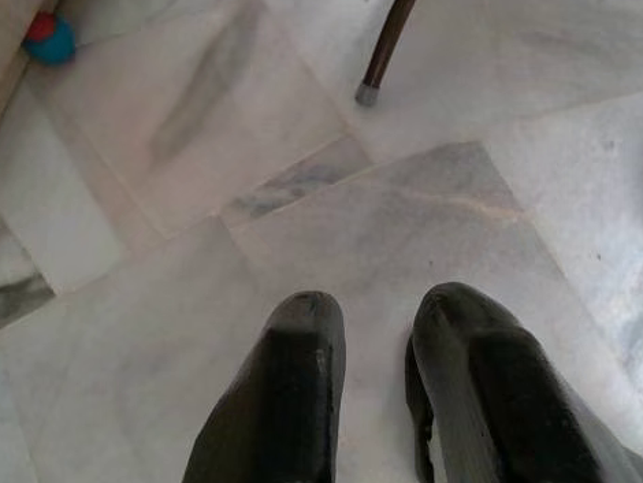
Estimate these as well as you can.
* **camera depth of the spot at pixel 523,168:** 67 cm
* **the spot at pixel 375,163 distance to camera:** 70 cm
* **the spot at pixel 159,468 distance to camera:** 68 cm
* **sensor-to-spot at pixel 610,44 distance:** 69 cm
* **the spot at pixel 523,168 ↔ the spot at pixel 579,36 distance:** 18 cm
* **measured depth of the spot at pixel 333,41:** 73 cm
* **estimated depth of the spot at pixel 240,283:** 70 cm
